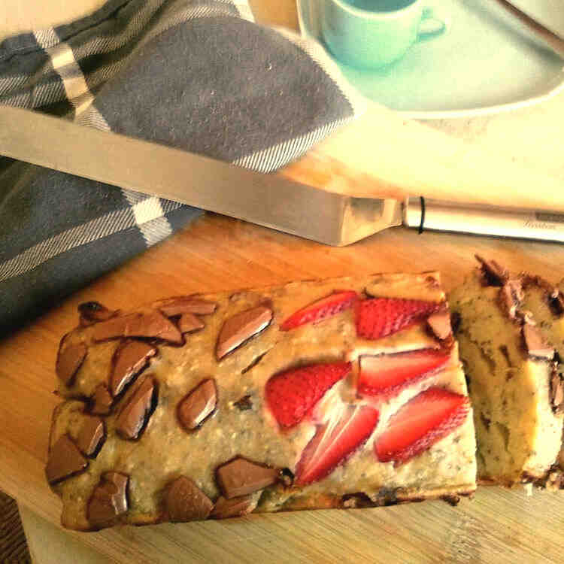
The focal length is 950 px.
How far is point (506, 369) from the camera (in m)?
0.377
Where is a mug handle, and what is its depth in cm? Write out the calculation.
Location: (430, 25)
Endpoints: (426, 40), (432, 9)
Size in pixels = sqrt((432 - 426)**2 + (40 - 9)**2) = 32 px
Physical size ~ 1.8 cm
Distance = focal length * physical size / size in pixels = 950 * 1.8 / 32 = 53.4 cm
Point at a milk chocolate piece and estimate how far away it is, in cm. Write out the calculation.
Location: (138, 328)
Endpoints: (94, 327), (177, 329)
Size in pixels = sqrt((177 - 94)**2 + (329 - 327)**2) = 83 px
Physical size ~ 3.3 cm
Distance = focal length * physical size / size in pixels = 950 * 3.3 / 83 = 37.8 cm
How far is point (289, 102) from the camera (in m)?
0.454
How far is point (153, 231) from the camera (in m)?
0.438
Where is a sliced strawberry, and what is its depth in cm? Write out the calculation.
Location: (421, 424)
Endpoints: (377, 456), (464, 395)
Size in pixels = sqrt((464 - 377)**2 + (456 - 395)**2) = 106 px
Physical size ~ 4.0 cm
Distance = focal length * physical size / size in pixels = 950 * 4.0 / 106 = 35.8 cm
